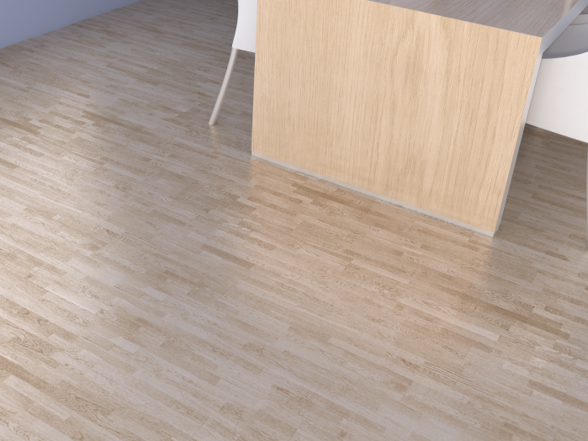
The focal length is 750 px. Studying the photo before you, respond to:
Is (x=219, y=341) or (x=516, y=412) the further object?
(x=219, y=341)

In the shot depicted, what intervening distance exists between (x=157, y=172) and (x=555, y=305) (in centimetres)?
149

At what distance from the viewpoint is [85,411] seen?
184cm

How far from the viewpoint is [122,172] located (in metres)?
2.83

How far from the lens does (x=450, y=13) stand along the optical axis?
7.81 ft

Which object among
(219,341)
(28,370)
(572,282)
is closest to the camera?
(28,370)

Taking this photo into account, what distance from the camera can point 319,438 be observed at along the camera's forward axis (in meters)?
1.82

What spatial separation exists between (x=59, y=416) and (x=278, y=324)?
25.8 inches

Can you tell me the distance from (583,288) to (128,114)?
198 cm

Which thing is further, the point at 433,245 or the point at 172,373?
the point at 433,245

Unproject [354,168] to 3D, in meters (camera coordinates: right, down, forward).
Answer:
(0.22, -0.19, 2.79)

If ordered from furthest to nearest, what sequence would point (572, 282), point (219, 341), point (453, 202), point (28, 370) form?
1. point (453, 202)
2. point (572, 282)
3. point (219, 341)
4. point (28, 370)

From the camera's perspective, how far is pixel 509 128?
7.91 ft

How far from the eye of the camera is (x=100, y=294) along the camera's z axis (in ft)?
7.27

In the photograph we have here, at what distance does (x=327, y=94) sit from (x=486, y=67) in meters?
0.59

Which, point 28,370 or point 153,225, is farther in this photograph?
point 153,225

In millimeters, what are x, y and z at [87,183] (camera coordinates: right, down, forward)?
(-767, -136, 2743)

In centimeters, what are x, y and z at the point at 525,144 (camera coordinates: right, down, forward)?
(100, -33, 326)

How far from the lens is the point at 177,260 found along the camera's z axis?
2.38 m

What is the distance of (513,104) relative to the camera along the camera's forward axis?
2.37m

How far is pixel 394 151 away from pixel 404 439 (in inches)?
44.8

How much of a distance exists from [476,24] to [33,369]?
5.37ft

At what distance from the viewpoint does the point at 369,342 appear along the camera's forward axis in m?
2.12
